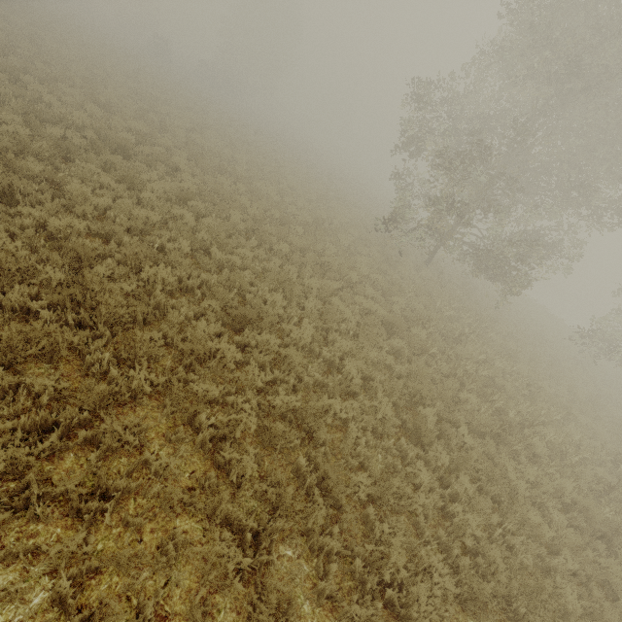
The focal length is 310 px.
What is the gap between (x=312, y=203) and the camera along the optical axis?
17828mm

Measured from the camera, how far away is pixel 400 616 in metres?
3.92

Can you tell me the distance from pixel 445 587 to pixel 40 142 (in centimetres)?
1270

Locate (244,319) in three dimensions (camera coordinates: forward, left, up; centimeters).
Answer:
(661, 142, -18)

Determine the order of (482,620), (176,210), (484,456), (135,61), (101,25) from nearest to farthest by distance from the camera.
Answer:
1. (482,620)
2. (484,456)
3. (176,210)
4. (135,61)
5. (101,25)

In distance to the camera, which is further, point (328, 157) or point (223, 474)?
point (328, 157)

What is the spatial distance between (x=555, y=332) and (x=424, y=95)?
19472mm

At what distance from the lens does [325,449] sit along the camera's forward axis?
5.40 meters

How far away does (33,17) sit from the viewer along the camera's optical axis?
22.1m

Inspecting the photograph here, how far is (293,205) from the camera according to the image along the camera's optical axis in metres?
15.6

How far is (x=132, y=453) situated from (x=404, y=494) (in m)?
4.09

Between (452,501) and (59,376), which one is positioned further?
(452,501)

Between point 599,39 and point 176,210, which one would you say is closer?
point 176,210

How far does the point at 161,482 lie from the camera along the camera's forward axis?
3.94m

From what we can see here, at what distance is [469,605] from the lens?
437cm

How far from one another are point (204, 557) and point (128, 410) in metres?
2.15

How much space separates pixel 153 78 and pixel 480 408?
1367 inches

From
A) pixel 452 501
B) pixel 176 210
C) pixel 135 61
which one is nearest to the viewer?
pixel 452 501

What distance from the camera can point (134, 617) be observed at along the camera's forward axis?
275 centimetres

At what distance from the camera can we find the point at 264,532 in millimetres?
3768

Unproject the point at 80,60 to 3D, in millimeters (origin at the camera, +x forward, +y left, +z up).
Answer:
(17828, 13232, 14346)
